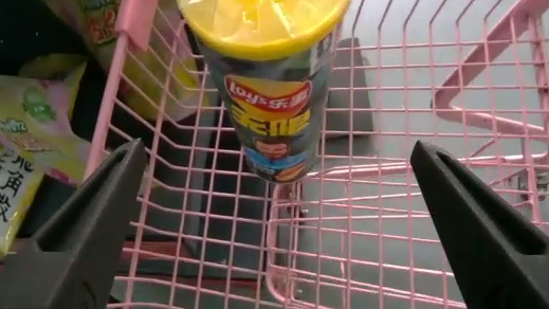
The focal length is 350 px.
Prompt: Tell me the distance from the viewpoint to the spot at column 312, row 36.
Options: 8.3 centimeters | 13.6 centimeters
Response: 13.6 centimeters

Prompt: What's the distance from my viewpoint to the spot at column 94, row 157?
Options: 14.4 centimeters | 22.5 centimeters
Response: 22.5 centimeters

Prompt: Which is farther out, the spot at column 60, row 5 or the spot at column 534, row 306?
Options: the spot at column 534, row 306 | the spot at column 60, row 5
Response: the spot at column 60, row 5

Prompt: How far away does the spot at column 519, row 259 sit from the point where this was shot?
Options: 11.3 centimeters | 7.7 centimeters
Response: 7.7 centimeters

Prompt: Which is farther from the spot the photo was taken from, the spot at column 1, row 284 or the spot at column 147, row 292?
Options: the spot at column 1, row 284 | the spot at column 147, row 292
Response: the spot at column 147, row 292

Prompt: I need the actual distance from the spot at column 147, row 292 to the spot at column 534, row 306, not the on-screen one.
Options: 49.2 centimeters | 95.2 centimeters | 184.2 centimeters | 25.5 centimeters
Response: 95.2 centimeters

